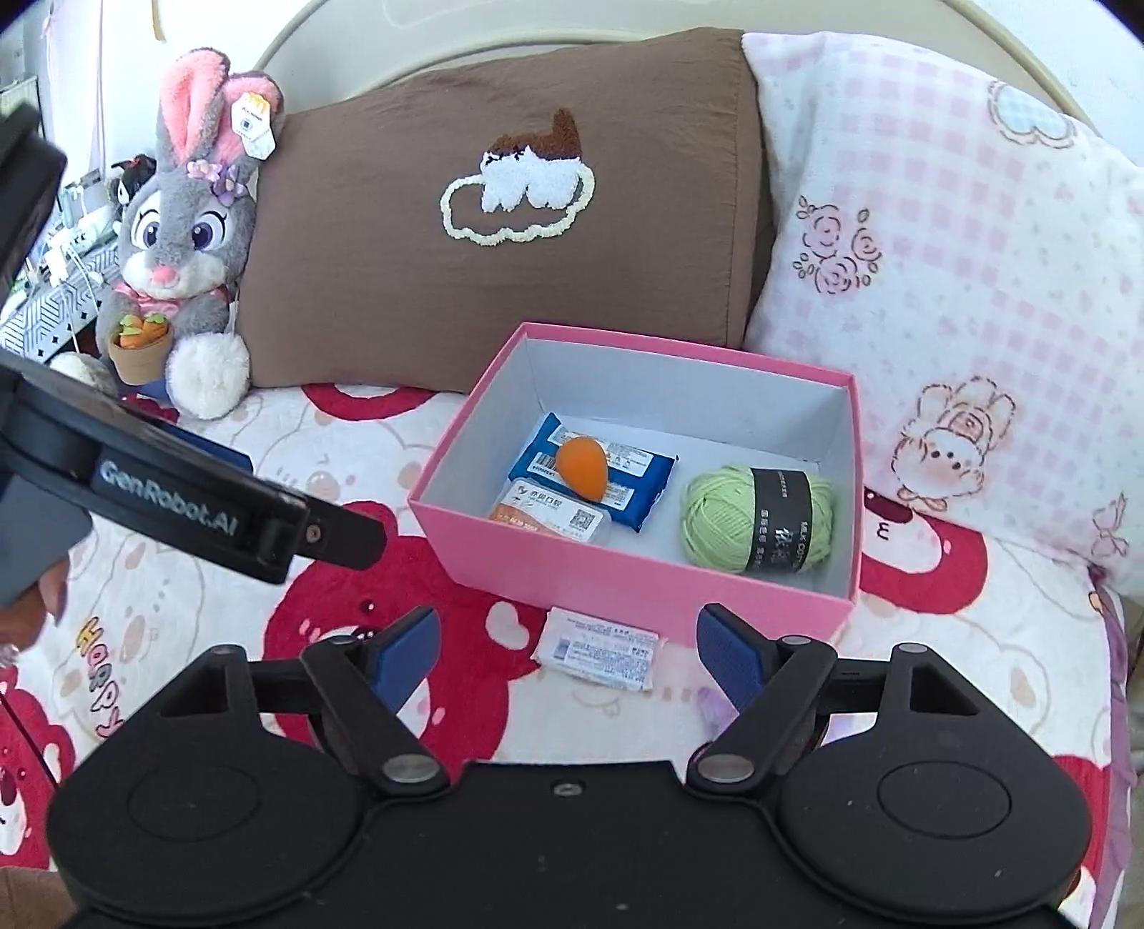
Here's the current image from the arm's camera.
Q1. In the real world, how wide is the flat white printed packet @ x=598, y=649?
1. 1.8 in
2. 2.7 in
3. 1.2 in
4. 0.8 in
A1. 1.

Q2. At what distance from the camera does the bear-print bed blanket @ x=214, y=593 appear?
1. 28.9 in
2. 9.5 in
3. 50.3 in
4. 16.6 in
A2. 4.

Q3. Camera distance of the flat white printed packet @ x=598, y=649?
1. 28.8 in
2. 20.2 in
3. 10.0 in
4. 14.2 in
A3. 4.

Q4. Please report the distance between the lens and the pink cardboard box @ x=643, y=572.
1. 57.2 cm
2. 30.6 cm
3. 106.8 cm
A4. 2.

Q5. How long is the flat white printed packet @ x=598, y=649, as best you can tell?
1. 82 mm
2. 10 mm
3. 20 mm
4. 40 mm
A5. 1.

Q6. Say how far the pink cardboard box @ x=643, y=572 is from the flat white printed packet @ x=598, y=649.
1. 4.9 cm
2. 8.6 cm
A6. 2.

